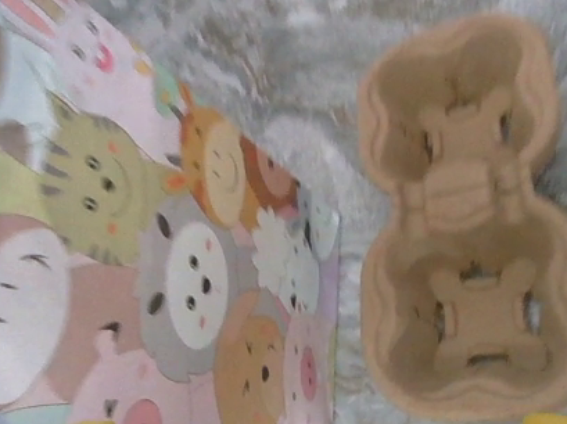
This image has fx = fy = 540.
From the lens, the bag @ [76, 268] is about one hundred seventy-one millimetres away.
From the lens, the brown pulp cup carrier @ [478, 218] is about two hundred fifty-nine millimetres away.
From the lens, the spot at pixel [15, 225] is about one hundred fifty-seven millimetres away.
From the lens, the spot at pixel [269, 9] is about four hundred seventy-six millimetres away.
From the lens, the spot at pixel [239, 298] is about two hundred forty-one millimetres away.
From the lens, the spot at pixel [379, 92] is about three hundred twenty millimetres away.
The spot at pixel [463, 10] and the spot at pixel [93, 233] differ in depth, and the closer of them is the spot at pixel [93, 233].
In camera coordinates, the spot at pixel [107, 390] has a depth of one hundred seventy millimetres.
